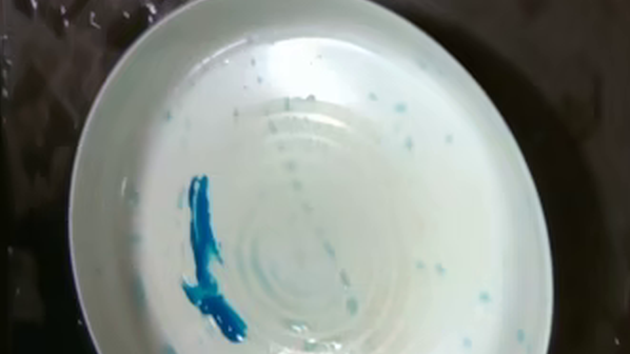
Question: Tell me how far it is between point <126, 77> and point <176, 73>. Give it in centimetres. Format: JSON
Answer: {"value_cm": 2.1}

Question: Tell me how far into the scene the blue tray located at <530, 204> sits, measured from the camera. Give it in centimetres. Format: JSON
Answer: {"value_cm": null}

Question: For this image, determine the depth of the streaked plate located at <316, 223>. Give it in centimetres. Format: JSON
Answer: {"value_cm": 22.4}

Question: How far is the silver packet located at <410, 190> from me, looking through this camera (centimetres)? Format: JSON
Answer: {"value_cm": null}

